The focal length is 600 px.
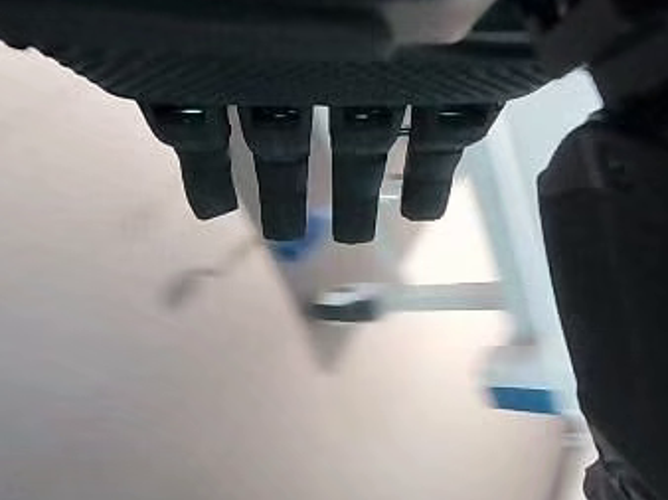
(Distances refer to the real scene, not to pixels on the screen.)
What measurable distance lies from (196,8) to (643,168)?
46 millimetres

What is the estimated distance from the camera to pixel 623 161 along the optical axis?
61mm

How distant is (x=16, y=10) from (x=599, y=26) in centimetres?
5.5

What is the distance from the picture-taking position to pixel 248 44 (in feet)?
0.212

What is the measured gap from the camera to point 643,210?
60 millimetres

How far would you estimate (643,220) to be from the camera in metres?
0.061

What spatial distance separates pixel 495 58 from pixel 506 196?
585mm

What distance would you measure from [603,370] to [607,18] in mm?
39

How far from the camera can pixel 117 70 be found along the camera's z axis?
7.5 cm

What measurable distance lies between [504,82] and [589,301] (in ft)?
0.093

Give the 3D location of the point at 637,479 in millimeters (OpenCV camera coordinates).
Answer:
(38, 29, 73)

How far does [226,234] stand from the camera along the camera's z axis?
0.964 meters

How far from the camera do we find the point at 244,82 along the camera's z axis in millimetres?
80

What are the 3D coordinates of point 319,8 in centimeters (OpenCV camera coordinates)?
(-0.1, -2.3, 6.1)

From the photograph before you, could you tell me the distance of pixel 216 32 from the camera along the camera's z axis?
6.3 cm

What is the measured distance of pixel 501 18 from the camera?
6.3cm

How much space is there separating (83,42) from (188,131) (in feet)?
0.209

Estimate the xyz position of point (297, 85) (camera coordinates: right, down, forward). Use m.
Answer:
(-0.005, -0.021, 0.080)
